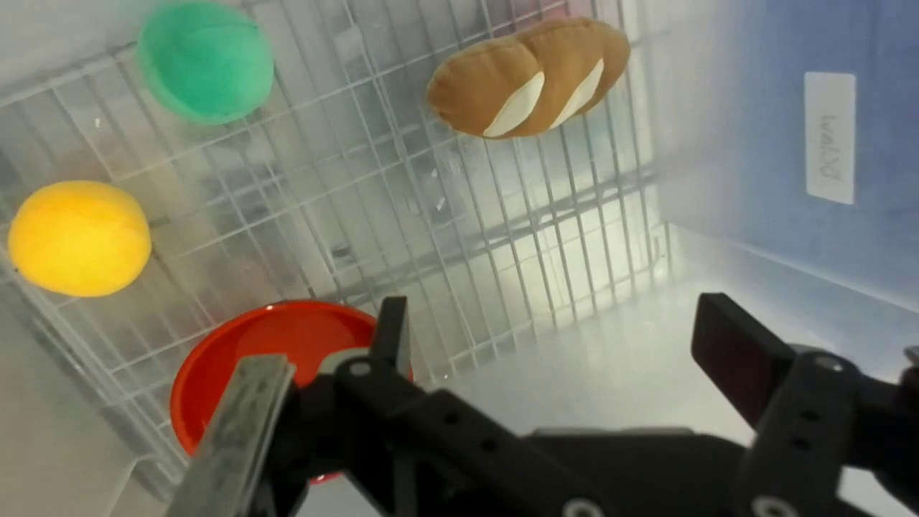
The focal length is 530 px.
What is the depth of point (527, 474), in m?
0.07
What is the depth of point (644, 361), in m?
0.52
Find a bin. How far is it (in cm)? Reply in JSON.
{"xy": [762, 144], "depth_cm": 32.1}
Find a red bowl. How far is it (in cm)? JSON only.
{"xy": [302, 334], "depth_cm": 38.0}
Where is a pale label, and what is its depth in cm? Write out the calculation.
Location: (830, 136)
Edge pixels: (829, 72), (829, 200)
Size in pixels = 200 - 72 = 128 px
Physical size ≈ 7.0 cm
Depth = focal length · physical size / size in pixels = 530 · 7.0 / 128 = 29.0 cm
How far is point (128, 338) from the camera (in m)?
0.37
